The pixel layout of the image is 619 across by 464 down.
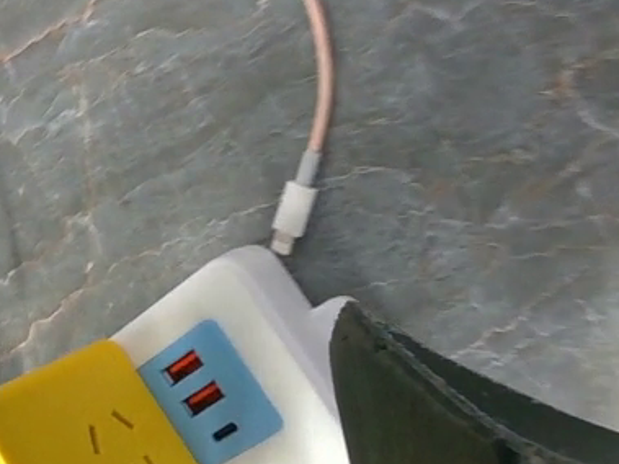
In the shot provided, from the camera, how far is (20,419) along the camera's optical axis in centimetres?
14.4

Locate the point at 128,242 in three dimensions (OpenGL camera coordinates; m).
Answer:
(-0.059, -0.003, -0.223)

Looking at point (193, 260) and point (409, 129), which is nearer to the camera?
point (409, 129)

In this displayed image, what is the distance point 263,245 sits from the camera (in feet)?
0.693

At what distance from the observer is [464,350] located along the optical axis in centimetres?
19.9

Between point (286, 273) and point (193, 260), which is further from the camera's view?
point (193, 260)

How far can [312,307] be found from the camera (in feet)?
0.686

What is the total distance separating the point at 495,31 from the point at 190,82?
0.084 m

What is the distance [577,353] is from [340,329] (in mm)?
77

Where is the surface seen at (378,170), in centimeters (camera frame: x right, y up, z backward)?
(1.7, 1.7, -20.0)

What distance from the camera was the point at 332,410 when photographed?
0.589 feet

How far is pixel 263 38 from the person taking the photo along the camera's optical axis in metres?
0.204

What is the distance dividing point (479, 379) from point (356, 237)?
9.8 centimetres

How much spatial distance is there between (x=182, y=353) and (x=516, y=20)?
11.9 cm

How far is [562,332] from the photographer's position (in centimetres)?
19.3

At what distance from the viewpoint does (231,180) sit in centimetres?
21.1

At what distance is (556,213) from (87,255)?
139 millimetres

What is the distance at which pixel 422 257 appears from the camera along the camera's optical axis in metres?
0.199

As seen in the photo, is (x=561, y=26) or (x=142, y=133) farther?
(x=142, y=133)

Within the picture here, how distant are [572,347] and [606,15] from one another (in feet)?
0.264

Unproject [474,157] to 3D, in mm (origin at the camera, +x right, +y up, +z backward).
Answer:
(41, 19, -193)
